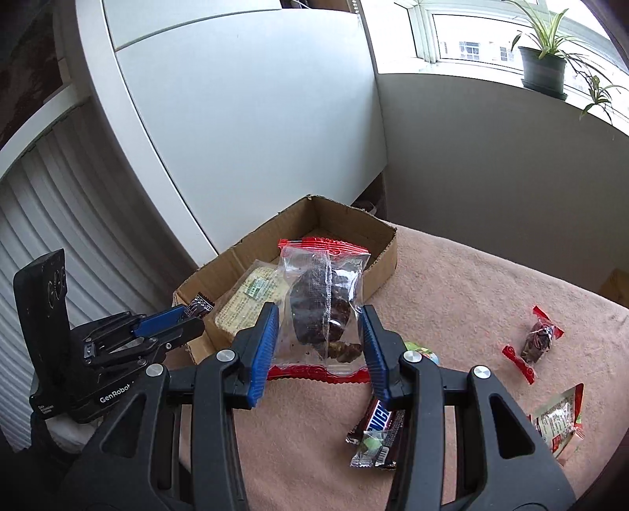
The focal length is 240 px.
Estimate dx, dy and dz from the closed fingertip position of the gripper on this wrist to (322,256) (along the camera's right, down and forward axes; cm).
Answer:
(0.2, -3.2, 0.0)

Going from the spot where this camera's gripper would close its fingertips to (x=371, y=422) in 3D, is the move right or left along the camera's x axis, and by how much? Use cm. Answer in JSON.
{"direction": "right", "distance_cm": 4.7}

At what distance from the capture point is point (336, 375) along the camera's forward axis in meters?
0.102

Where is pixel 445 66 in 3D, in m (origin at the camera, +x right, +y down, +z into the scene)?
(0.674, -0.944, 0.855)

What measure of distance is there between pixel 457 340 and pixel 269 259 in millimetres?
281

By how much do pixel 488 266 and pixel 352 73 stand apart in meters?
0.538

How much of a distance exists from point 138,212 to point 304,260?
0.383m

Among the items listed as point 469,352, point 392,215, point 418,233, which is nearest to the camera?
point 469,352

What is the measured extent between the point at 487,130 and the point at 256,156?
59.0 centimetres

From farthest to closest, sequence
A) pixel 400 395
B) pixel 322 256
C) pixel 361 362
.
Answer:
1. pixel 322 256
2. pixel 361 362
3. pixel 400 395

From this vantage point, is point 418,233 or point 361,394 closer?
point 361,394

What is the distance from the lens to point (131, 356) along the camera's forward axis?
0.375 feet

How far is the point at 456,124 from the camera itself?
0.525 meters

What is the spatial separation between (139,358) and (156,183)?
22.3 cm

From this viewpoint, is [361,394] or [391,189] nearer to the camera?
[361,394]

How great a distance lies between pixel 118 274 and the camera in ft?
1.119

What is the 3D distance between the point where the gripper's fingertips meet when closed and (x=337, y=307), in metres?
0.027

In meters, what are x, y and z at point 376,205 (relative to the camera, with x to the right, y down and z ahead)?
(0.219, -0.156, 0.860)

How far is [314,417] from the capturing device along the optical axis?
19.4 centimetres

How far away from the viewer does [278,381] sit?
23.2 cm

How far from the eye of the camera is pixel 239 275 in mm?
341

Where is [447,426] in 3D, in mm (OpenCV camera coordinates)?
(123, 167, 155)

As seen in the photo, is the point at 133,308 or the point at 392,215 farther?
the point at 392,215

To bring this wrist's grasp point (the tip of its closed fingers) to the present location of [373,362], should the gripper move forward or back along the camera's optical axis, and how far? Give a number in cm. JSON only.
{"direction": "back", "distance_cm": 4.8}

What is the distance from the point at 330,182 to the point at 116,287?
522 millimetres

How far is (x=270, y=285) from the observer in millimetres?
275

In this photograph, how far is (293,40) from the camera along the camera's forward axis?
1.090 ft
